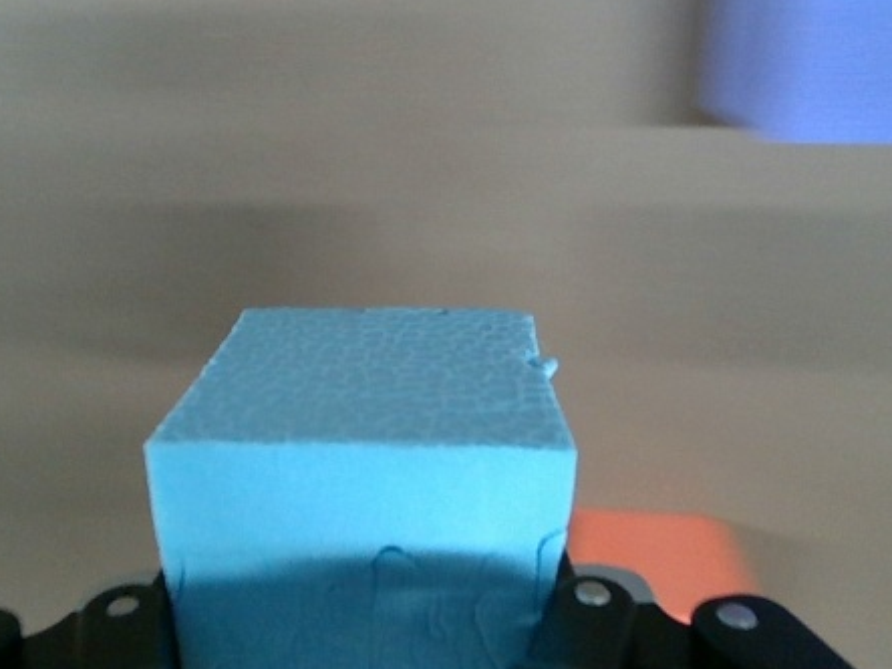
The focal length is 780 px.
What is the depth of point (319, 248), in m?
0.301
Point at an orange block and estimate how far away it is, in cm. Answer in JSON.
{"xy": [687, 557], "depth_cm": 31.9}
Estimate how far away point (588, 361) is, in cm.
31.2
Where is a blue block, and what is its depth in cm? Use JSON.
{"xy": [365, 468], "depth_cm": 10.9}
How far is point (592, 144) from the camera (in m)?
0.281
